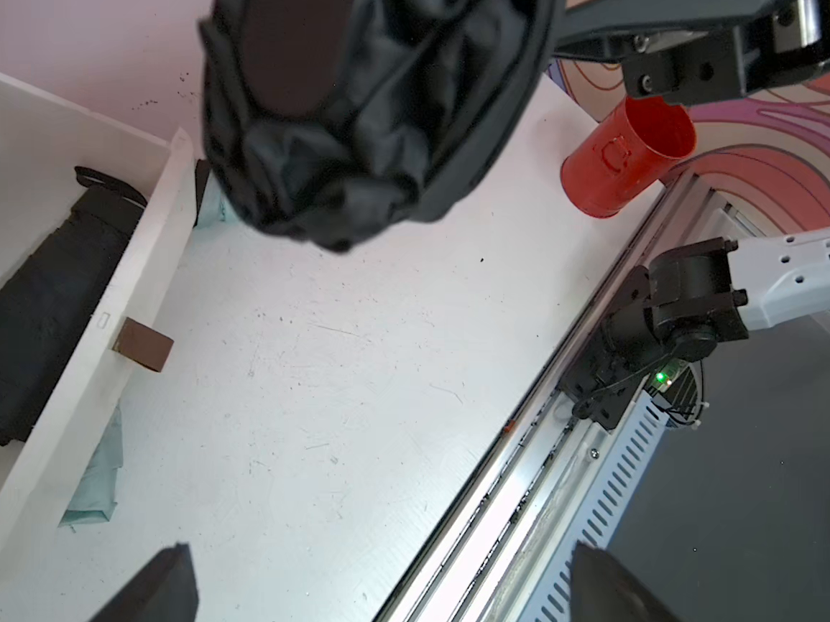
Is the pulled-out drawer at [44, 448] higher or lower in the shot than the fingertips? In the shot, the pulled-out drawer at [44, 448] appears higher than the fingertips.
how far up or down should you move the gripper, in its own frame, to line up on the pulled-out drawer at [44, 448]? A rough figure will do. It's 3 inches down in the gripper's frame.
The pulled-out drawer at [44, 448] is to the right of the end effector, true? no
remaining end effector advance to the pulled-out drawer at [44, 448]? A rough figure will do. I'd say 5 inches.
